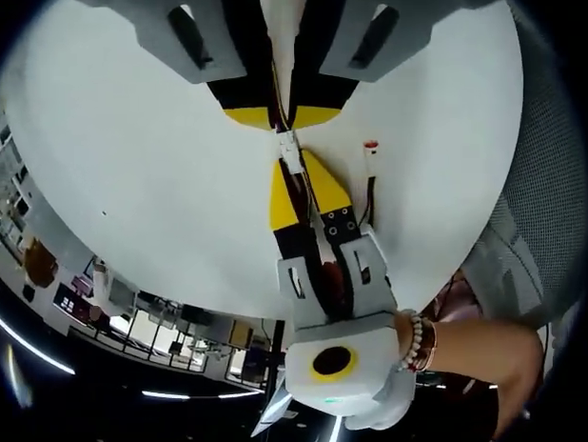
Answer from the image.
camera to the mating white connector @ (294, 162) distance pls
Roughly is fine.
Approx. 14 centimetres
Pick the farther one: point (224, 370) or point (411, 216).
Point (224, 370)
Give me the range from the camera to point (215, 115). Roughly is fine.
Approx. 12 centimetres
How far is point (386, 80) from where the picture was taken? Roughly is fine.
Approx. 9 centimetres
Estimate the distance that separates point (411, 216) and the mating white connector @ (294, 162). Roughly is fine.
Approx. 13 centimetres
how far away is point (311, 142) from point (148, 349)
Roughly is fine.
Approx. 605 centimetres
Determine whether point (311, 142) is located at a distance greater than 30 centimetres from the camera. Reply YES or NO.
NO
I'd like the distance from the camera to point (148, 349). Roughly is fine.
Approx. 340 centimetres
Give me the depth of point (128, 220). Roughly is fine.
Approx. 26 centimetres
